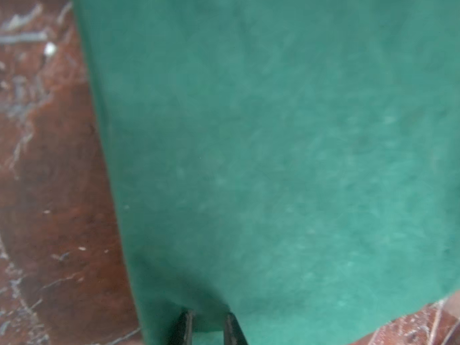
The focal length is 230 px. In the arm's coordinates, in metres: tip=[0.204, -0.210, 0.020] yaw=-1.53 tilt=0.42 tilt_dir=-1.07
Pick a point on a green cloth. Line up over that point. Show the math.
Green cloth: at (312, 130)
Where the gripper would land: (201, 321)
Gap right in the image ≈ 0.035 m
Gap up in the image ≈ 0.075 m
Image right, in the arm's axes = (cos(yaw), sin(yaw)) = (cos(-1.53), sin(-1.53)) = (0.041, -0.999)
Image up, in the arm's axes = (-sin(yaw), cos(yaw)) = (0.999, 0.041)
Move = gap right × image right + gap up × image up = 0.035 × (0.041, -0.999) + 0.075 × (0.999, 0.041) = (0.076, -0.032) m
New position = tip + move = (0.204, -0.210) + (0.076, -0.032) = (0.280, -0.242) m
Distance to move = √(0.076² + (-0.032)²) = 0.082 m
Lined up to begin with (within 0.02 m)? 0.082 ≥ 0.02, so no
